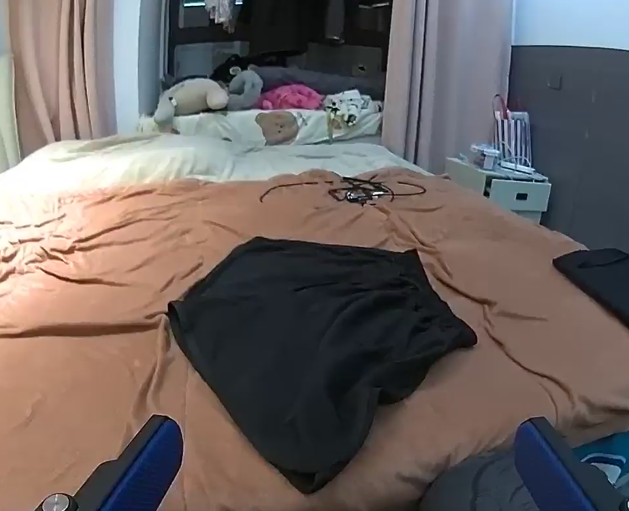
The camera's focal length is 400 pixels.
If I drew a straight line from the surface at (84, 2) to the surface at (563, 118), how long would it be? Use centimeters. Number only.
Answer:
233.2
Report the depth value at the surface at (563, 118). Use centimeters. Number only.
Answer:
156.0
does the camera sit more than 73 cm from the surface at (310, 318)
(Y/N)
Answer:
N.
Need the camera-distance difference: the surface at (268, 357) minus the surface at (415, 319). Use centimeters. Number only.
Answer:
-5.9
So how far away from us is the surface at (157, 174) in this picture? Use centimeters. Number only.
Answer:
114.4
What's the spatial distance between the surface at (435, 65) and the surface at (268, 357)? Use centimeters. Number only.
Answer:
179.6
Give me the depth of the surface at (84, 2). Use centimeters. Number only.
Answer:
140.8
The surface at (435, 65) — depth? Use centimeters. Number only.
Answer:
172.6
